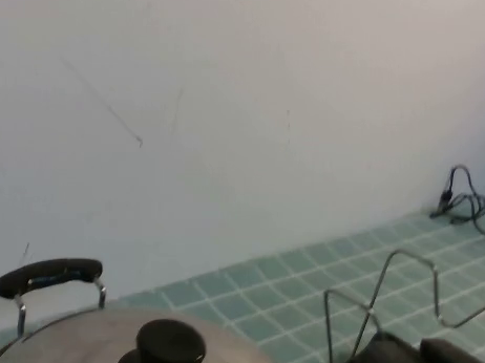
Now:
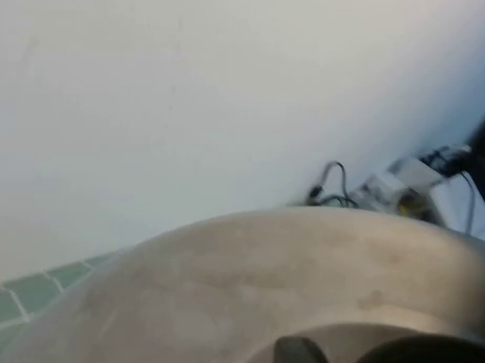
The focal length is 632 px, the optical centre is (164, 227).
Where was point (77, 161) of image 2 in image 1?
[231, 171]
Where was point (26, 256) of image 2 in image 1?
[203, 254]
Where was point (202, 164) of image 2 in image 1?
[334, 168]
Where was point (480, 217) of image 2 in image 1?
out of view
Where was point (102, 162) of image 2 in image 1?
[250, 171]
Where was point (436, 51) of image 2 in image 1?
out of view
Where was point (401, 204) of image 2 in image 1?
out of view
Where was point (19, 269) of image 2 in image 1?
[198, 265]
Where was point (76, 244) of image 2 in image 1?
[239, 244]
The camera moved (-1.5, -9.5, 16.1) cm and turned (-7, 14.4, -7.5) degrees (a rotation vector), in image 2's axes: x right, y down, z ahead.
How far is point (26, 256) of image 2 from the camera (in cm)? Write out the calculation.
Match in image 1: (203, 254)
Lens distortion: small
Without the rotation = (203, 254) rotated by (7, -14.4, 7.5) degrees = (44, 171)
Parallax in y = 171 - 256 = -85 px
Pixels from centre = 171 - 227 = -56 px
Depth = (focal length × move down - pixels from centre × move ahead) / parallax = (632 × (-9.5) - (-56) × 16.1) / (-85) = (-6004 - (-901.6)) / (-85) = -5102.4 / (-85) = 60.0 cm
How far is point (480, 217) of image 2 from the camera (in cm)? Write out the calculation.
Match in image 1: out of view, so can't triangulate
Depth ≈ 119.9 cm
